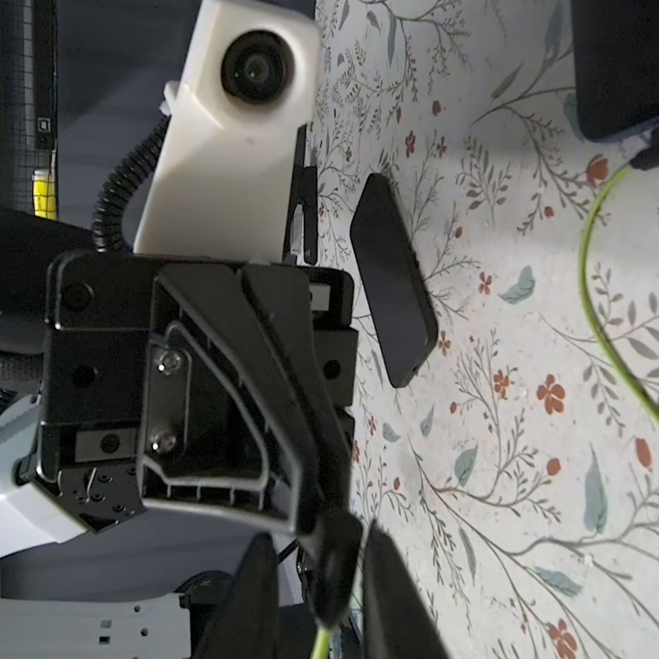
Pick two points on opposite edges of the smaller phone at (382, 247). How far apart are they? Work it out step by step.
Actual size: about 14.6 cm
Edge pixels: (364, 183), (417, 367)
Size in the image = sqrt((417 - 364)^2 + (367 - 183)^2) = 191 px
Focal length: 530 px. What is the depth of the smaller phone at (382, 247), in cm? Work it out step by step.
Depth = focal length * actual size / size in the image = 530 * 14.6 / 191 = 40.5 cm
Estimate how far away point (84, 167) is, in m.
0.638
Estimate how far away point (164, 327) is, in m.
0.151
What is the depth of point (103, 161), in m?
0.642
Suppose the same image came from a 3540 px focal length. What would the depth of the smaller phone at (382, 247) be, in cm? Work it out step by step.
Depth = focal length * actual size / size in the image = 3540 * 14.6 / 191 = 270.6 cm
